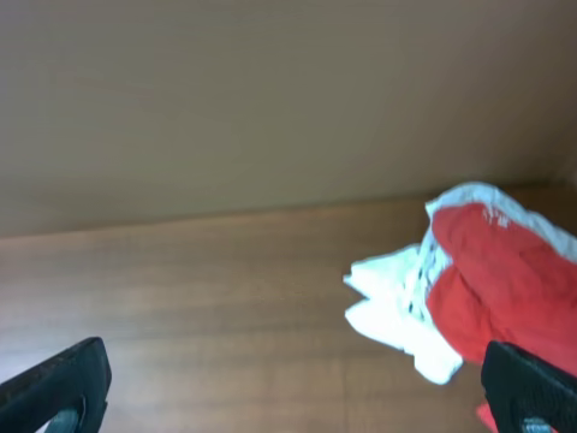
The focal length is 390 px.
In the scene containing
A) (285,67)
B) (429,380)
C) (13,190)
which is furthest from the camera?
(13,190)

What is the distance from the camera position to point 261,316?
611 millimetres

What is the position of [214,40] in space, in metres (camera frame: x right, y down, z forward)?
(-0.086, -0.207, 0.459)

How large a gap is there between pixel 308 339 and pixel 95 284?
1.236 feet

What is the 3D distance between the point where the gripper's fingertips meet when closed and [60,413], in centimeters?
5.2

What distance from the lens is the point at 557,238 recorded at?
61.5cm

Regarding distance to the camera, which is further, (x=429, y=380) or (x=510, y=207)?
(x=510, y=207)

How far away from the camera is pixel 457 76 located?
0.516 m

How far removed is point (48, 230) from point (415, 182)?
68.9 cm

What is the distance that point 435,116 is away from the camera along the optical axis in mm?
572

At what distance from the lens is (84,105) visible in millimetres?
527

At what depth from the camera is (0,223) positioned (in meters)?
0.723

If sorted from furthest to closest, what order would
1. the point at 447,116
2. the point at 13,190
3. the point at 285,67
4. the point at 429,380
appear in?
the point at 13,190
the point at 447,116
the point at 429,380
the point at 285,67

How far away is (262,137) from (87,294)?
1.300 feet

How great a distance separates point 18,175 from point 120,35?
12.81 inches

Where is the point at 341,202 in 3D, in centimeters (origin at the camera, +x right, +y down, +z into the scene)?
(10.2, -2.6, 73.3)

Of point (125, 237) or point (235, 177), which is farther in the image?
point (125, 237)

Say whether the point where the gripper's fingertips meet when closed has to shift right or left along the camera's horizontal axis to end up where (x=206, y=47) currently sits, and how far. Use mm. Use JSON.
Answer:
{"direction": "left", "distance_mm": 101}

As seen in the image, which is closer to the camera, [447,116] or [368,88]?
[368,88]

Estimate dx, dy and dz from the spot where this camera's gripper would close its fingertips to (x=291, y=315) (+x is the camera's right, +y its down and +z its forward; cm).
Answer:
(0.2, 12.0, 51.2)

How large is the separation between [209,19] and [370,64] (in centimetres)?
20.4

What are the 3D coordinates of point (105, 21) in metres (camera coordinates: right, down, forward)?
(-0.202, -0.216, 0.435)

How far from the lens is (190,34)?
0.452m

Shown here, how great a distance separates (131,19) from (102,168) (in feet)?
0.877

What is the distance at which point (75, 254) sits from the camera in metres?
0.718

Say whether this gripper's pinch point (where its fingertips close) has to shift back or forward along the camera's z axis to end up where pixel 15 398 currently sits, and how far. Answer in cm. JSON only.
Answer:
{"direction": "back", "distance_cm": 2.9}

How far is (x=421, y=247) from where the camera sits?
2.113 feet
